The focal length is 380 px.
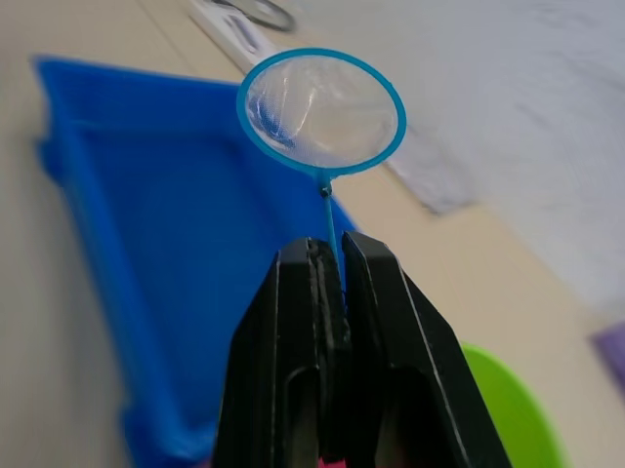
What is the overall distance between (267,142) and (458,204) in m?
0.499

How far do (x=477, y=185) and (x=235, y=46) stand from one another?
439 mm

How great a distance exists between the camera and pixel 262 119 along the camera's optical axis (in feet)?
0.524

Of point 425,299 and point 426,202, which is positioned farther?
point 426,202

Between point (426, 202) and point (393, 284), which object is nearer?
point (393, 284)

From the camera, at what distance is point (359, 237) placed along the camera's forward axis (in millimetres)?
92

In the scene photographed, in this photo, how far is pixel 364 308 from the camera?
0.216 ft

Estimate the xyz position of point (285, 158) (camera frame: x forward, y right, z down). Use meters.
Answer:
(0.153, -0.011, -0.029)

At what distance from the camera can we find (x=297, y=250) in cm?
8.0

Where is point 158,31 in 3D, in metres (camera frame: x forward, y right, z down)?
(0.506, -0.206, -0.268)

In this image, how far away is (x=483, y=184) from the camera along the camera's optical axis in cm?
66.5

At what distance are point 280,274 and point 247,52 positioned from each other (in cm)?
53.0

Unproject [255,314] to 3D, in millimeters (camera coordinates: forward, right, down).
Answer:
(67, -10, 15)

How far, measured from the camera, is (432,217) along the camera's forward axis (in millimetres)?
533

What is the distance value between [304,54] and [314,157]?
5.4cm

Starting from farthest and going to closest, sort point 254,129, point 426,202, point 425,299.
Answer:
point 426,202
point 254,129
point 425,299

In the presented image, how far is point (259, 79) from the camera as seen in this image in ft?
0.549

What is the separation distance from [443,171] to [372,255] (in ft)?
1.992

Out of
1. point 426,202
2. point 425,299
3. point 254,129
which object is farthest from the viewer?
point 426,202

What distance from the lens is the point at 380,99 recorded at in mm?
169

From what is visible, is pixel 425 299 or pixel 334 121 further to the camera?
pixel 334 121

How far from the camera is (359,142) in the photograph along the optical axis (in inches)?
6.29
